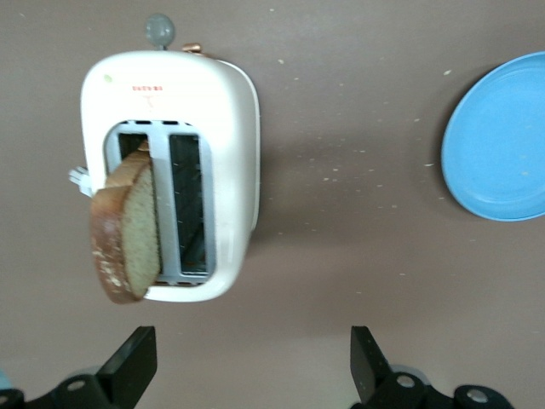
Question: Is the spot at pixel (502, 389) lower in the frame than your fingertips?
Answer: Yes.

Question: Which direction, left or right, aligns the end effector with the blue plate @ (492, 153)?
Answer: My answer: right.

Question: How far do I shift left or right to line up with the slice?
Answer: Estimate: 3.6 inches left.

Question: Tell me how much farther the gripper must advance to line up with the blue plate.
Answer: Something like 10.2 inches.

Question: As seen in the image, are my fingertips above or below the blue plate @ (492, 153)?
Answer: In the image, the fingertips are below the blue plate @ (492, 153).

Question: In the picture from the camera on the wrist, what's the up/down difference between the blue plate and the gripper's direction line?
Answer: A correction of 4.3 inches up.

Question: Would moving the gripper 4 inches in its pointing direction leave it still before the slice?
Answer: no

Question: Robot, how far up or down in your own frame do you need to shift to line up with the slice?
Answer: Roughly 1.8 inches up.

